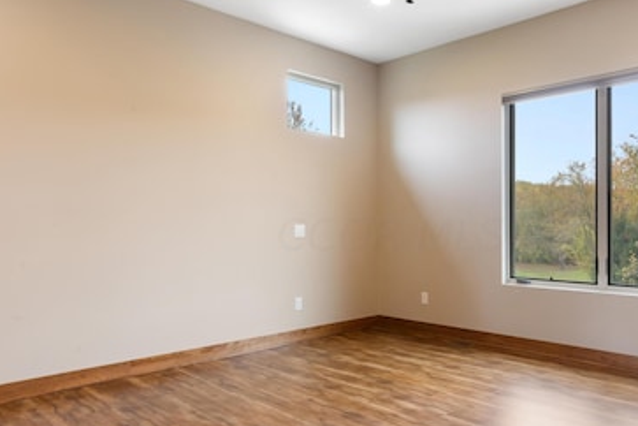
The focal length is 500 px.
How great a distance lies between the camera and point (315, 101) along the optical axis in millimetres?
5307

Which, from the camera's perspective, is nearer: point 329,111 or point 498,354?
point 498,354

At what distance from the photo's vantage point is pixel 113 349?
3.92 meters

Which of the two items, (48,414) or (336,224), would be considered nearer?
(48,414)

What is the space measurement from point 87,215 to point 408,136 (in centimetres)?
315

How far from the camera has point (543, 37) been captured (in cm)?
416

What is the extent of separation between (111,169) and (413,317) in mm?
3189

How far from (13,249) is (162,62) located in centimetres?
176

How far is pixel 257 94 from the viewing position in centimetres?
477

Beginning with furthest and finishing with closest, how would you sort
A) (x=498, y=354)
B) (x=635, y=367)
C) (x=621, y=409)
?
(x=498, y=354)
(x=635, y=367)
(x=621, y=409)

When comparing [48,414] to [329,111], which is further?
[329,111]

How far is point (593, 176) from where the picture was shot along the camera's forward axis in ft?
12.9

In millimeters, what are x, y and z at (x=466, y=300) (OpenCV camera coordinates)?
(1475, 861, 4708)

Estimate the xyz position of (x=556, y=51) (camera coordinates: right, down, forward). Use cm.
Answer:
(205, -138, 406)

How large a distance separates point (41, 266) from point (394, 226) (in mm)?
3286

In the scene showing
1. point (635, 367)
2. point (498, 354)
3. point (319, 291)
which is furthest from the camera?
point (319, 291)

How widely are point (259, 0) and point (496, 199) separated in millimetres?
2688

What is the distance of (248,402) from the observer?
3.28 meters

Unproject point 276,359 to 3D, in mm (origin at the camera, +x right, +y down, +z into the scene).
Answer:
(-333, 1262, 4299)

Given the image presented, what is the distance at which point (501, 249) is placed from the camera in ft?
14.6

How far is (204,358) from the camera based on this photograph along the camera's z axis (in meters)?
4.35

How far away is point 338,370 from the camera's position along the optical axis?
12.8ft

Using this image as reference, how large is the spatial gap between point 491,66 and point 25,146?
150 inches
